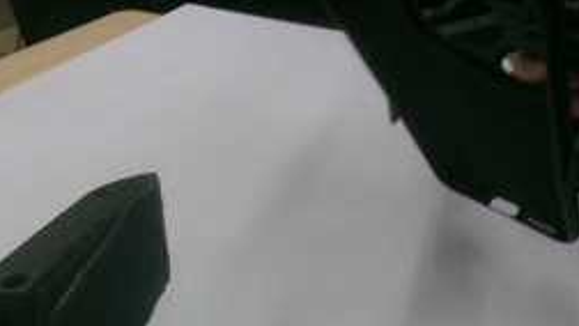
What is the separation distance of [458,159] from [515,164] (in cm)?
3.2

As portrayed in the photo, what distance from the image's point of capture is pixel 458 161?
22.4cm

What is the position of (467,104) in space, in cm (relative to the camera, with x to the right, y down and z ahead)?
(6.5, -2.1, 17.5)

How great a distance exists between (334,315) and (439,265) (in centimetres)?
7.0

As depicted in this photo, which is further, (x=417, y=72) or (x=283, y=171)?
(x=283, y=171)

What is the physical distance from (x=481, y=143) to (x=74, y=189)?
255 mm

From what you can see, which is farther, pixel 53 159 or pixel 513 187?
pixel 53 159

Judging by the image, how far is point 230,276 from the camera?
0.882 ft

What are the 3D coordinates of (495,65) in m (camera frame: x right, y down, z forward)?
(0.065, -0.031, 0.151)

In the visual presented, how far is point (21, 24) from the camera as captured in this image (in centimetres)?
132.5

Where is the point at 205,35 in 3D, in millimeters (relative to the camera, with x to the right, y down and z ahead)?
(-89, -137, 545)

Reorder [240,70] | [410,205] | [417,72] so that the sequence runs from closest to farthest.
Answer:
[417,72]
[410,205]
[240,70]

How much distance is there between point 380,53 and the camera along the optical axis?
0.579 feet

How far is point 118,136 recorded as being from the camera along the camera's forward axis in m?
0.382

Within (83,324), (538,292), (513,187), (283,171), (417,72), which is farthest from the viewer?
(283,171)

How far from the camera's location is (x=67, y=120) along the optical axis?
0.401 meters

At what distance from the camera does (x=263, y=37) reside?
0.540 m

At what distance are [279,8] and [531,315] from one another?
1029 mm

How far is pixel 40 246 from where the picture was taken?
71mm

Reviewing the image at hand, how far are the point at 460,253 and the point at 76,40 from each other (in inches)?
19.15

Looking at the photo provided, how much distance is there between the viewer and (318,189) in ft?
1.081

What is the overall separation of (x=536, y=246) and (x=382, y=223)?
9.3cm

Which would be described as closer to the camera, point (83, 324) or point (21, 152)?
point (83, 324)
